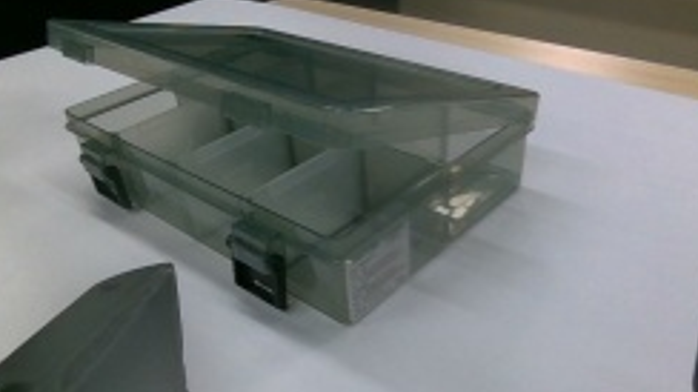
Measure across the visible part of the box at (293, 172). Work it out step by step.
Real size ~ 20.8 cm
Edge pixels: (65, 119), (481, 216)
Size in the image = sqrt((481 - 65)**2 + (216 - 119)**2) = 427 px
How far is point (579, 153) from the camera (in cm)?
32.7
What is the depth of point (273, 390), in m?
0.21
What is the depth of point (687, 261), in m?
0.25
